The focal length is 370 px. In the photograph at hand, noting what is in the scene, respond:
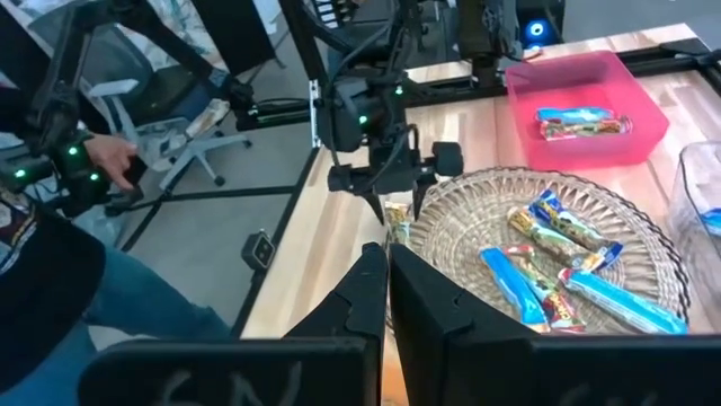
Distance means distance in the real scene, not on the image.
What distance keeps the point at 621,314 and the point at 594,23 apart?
9.401 feet

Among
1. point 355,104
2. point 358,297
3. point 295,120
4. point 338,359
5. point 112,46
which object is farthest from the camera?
point 112,46

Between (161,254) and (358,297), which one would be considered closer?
(358,297)

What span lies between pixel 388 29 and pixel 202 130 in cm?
248.1

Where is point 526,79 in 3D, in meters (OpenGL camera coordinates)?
(0.337, 0.240, -0.728)

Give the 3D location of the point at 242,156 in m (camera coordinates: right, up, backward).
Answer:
(-0.814, 0.308, -2.599)

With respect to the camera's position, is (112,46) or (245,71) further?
(245,71)

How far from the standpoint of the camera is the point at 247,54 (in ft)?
11.264

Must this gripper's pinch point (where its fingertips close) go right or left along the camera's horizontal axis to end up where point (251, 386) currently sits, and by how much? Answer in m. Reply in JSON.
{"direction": "left", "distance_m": 0.021}

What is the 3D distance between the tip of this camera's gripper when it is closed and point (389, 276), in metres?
0.017

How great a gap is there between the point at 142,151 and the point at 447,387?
126.46 inches

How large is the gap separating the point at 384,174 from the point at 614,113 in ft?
1.499

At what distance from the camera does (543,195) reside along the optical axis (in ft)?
1.735

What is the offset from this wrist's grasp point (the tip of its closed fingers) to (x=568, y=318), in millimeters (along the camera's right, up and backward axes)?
(219, -111, -288)

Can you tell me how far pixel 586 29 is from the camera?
249.4 cm

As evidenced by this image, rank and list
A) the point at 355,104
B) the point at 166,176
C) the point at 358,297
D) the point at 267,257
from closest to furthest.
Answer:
the point at 358,297 < the point at 355,104 < the point at 267,257 < the point at 166,176

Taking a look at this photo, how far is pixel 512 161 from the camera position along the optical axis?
63.1 centimetres

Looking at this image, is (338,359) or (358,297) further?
(358,297)

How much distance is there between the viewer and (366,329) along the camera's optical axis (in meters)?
0.060

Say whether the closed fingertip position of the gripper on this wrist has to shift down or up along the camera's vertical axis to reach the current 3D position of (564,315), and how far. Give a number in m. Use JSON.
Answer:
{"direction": "down", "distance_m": 0.108}

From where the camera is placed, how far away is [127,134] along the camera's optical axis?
6.828 feet

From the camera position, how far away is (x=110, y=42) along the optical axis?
226.0 centimetres

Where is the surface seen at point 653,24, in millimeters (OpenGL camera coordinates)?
(1873, 1107, -2295)

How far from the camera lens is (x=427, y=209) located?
0.601 metres

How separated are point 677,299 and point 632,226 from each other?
10.7 cm

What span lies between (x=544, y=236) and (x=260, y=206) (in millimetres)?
1833

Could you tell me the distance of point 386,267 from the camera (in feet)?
0.293
